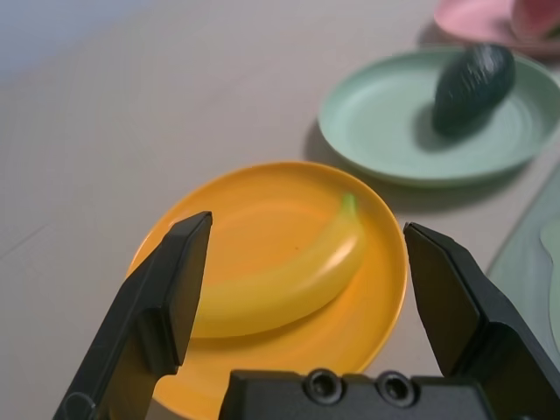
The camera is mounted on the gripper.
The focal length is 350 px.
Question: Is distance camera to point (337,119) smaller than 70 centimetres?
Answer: yes

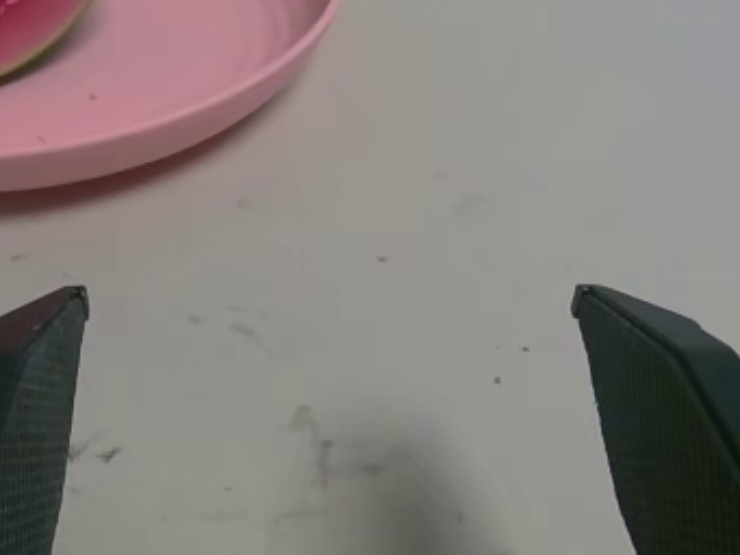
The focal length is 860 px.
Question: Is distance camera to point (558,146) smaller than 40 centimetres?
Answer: yes

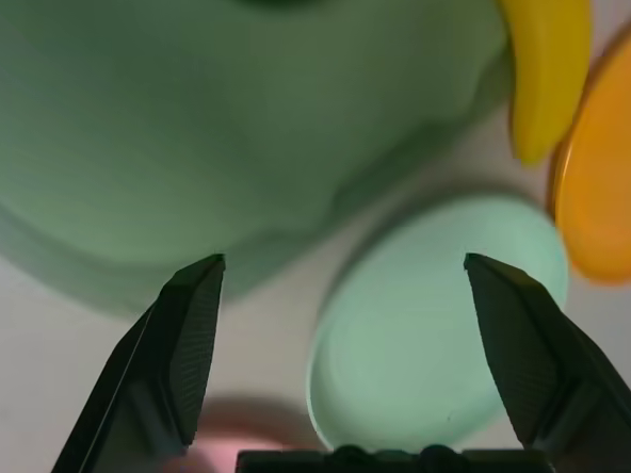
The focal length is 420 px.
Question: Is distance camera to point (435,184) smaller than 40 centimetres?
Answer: yes

